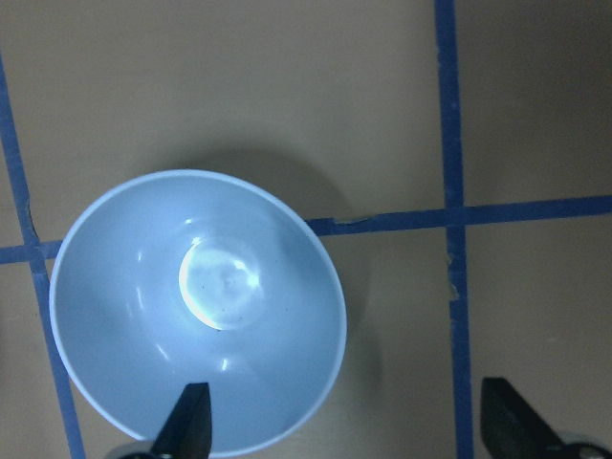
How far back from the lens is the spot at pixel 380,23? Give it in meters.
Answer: around 0.211 m
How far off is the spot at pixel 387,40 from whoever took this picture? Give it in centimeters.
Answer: around 21.2 cm
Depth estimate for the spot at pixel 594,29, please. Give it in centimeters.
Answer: around 20.3 cm
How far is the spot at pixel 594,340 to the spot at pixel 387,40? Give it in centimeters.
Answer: around 18.5 cm
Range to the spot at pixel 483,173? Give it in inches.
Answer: around 8.6 in
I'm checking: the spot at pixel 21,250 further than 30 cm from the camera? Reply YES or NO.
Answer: NO
